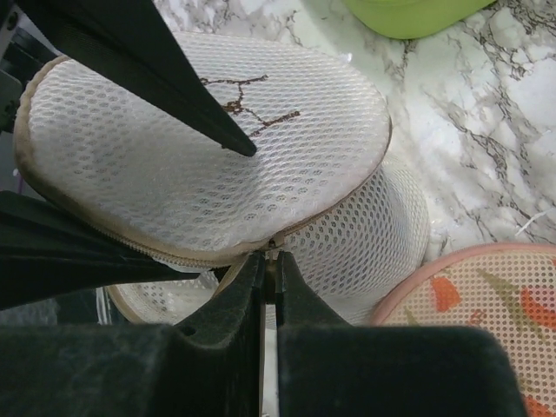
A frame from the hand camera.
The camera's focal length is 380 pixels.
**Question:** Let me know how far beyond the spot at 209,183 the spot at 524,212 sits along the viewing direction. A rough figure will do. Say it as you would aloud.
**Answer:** one hundred twenty-five millimetres

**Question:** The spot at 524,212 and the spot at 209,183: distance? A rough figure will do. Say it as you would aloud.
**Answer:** two hundred thirty-six millimetres

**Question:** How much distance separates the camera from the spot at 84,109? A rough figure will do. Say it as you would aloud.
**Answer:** one hundred thirty-seven millimetres

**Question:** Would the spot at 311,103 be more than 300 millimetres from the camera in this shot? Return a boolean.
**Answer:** false

